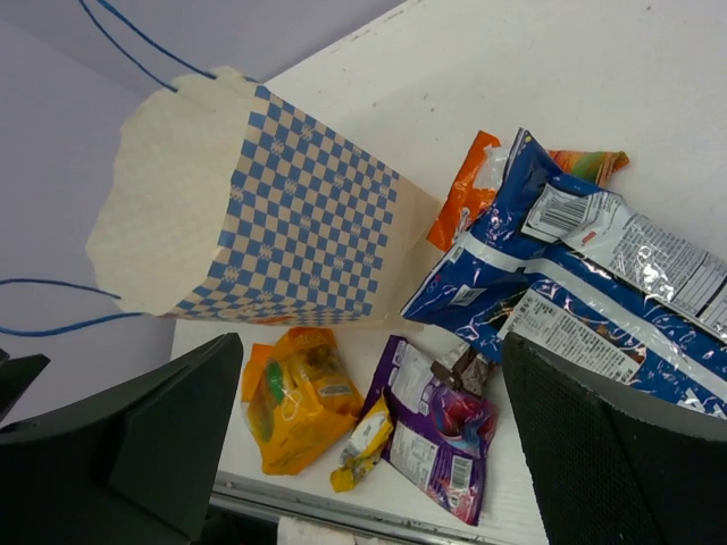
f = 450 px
### If you stretched a string from point [384, 434] straight to point [470, 323], how long would it be?
[A] 346 millimetres
[B] 167 millimetres
[B] 167 millimetres

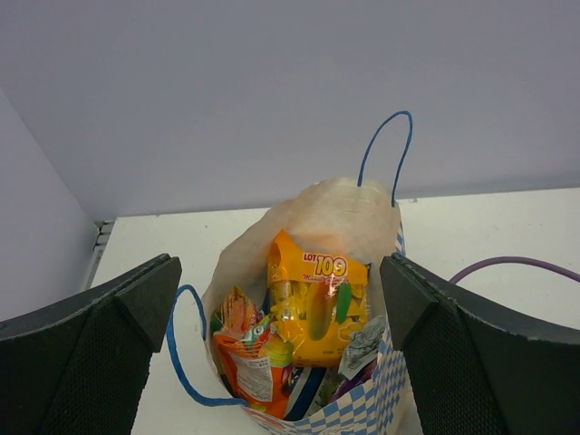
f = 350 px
### If you stretched a string from point [562, 233] straight to point [46, 20], how long would it be?
[A] 932 millimetres
[B] 623 millimetres
[A] 932 millimetres

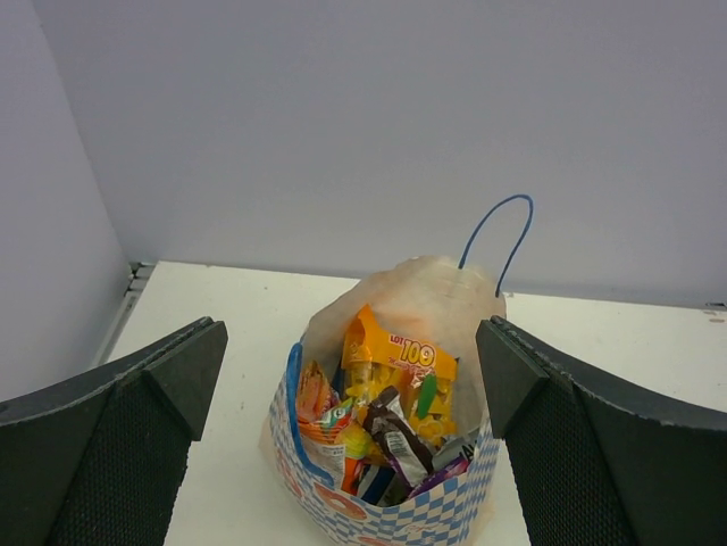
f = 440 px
### If you stretched a string from point [46, 327] straight to point [63, 432], how long would it be?
[A] 631 millimetres
[B] 361 millimetres
[A] 631 millimetres

